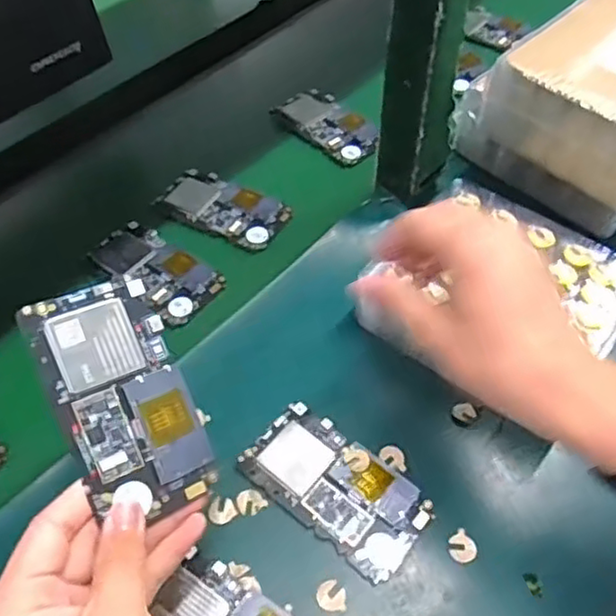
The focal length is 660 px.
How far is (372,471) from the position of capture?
44.9 centimetres

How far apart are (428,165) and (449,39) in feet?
0.374

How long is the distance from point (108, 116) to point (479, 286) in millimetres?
572

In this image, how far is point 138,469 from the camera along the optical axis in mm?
341

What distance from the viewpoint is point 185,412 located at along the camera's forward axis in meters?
0.355

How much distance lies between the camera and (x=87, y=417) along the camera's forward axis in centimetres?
33.7

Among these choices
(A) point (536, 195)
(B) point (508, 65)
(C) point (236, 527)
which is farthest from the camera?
(A) point (536, 195)

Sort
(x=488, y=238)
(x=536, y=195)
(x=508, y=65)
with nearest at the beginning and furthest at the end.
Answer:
1. (x=488, y=238)
2. (x=508, y=65)
3. (x=536, y=195)

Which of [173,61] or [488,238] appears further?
[173,61]

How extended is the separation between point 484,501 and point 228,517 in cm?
19.8

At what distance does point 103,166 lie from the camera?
0.785 m

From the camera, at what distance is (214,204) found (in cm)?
62.4

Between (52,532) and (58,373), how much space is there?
0.253 ft

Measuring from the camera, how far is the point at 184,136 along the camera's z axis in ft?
2.671

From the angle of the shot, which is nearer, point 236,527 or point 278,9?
point 236,527

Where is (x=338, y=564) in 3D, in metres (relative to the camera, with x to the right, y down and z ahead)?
(0.020, 0.163, 0.417)

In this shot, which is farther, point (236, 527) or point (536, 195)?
point (536, 195)

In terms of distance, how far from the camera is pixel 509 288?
340mm

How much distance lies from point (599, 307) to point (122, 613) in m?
0.365

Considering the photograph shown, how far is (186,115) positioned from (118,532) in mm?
597

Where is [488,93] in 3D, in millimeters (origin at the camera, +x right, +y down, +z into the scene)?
(144, -171, 524)

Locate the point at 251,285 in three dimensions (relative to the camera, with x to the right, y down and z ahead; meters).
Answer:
(-0.048, -0.020, 0.559)

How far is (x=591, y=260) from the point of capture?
0.492 meters
